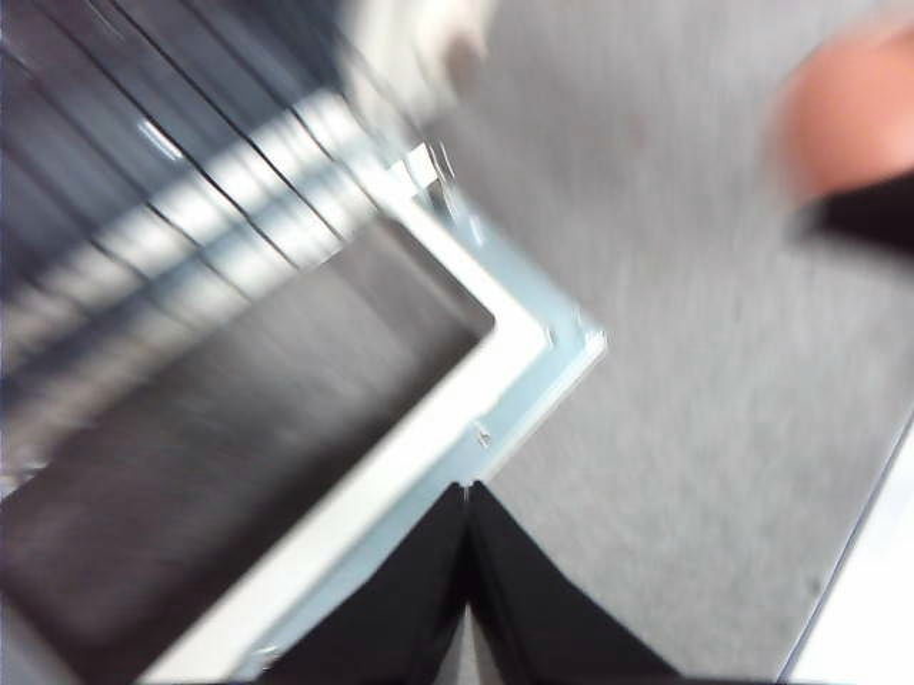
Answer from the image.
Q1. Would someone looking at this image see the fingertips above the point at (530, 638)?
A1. yes

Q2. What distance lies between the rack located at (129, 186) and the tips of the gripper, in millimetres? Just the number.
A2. 275

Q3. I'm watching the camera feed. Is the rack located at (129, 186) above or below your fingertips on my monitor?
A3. above

